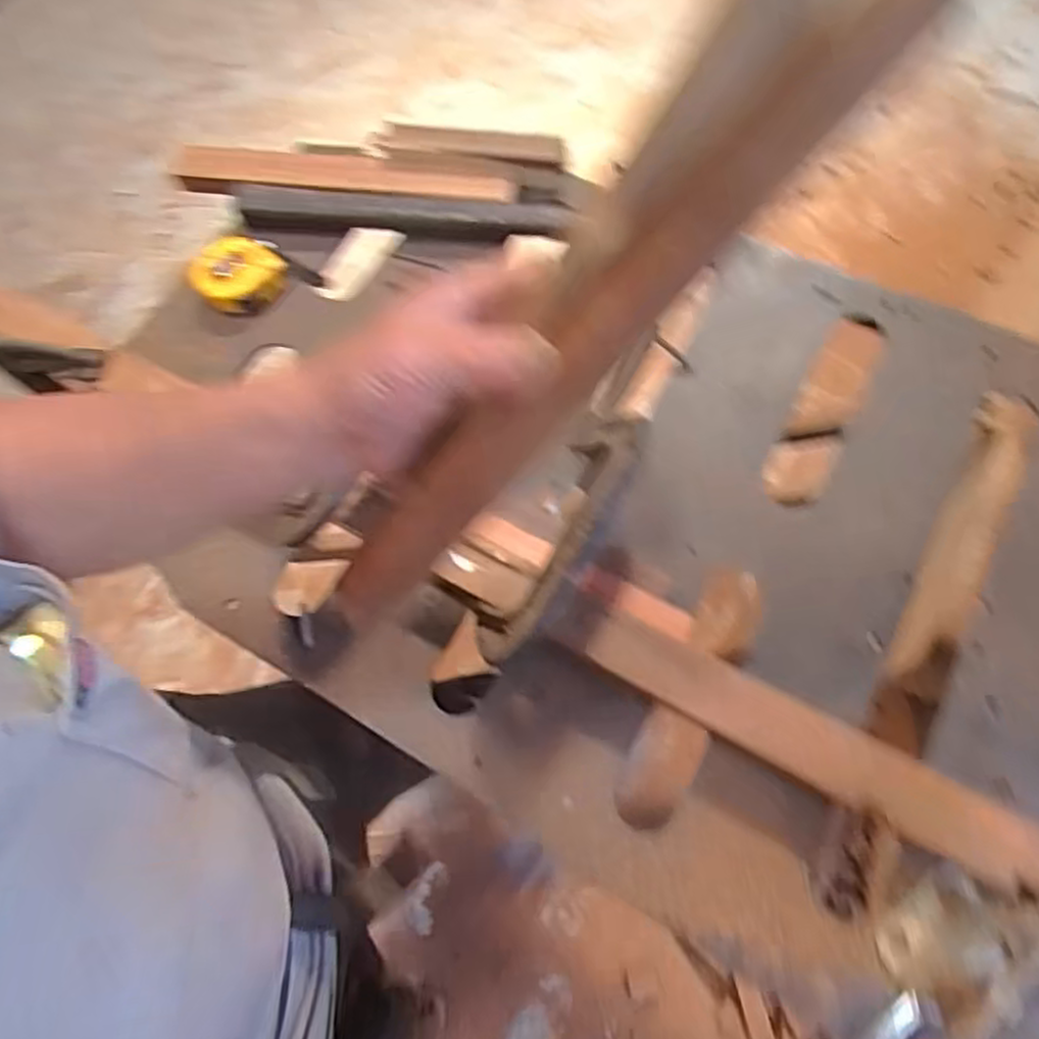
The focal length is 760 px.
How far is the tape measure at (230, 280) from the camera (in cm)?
69.7
